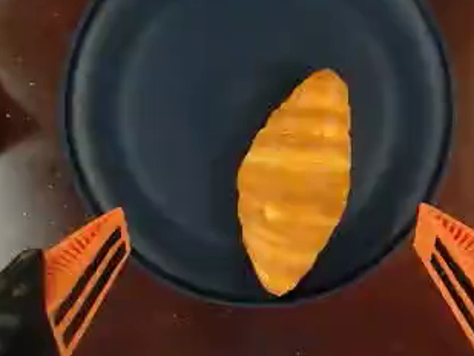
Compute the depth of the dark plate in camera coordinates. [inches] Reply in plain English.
I'd estimate 9.8 inches.
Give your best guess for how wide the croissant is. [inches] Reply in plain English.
Just about 2.7 inches.
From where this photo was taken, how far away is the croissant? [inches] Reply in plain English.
The depth is 8.3 inches.
